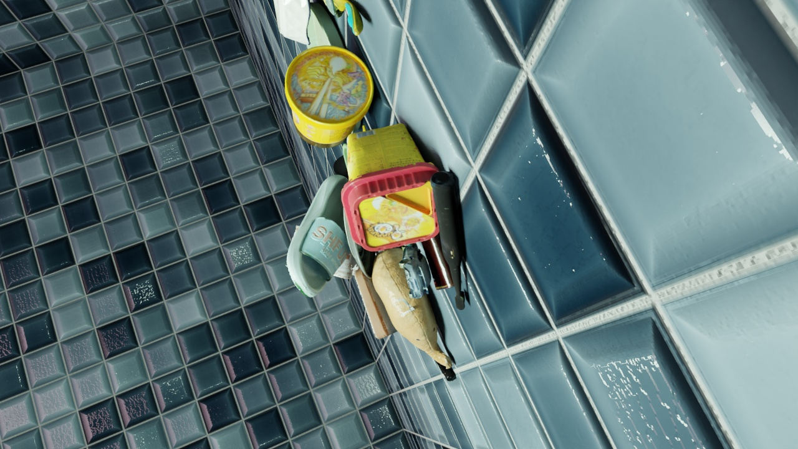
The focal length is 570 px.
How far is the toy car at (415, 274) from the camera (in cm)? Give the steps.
Endpoints: (407, 244), (424, 295)
Physical span ~ 7.5 cm
Apparent span = sqrt((424 - 407)**2 + (295 - 244)**2) = 54 px
Distance from the camera = focal length * physical span / apparent span = 570 * 7.5 / 54 = 79.2 cm
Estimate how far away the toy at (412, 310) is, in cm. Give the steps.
Endpoints: (386, 249), (444, 366)
Physical span ~ 22.0 cm
Apparent span = sqrt((444 - 386)**2 + (366 - 249)**2) = 131 px
Distance from the camera = focal length * physical span / apparent span = 570 * 22.0 / 131 = 95.7 cm
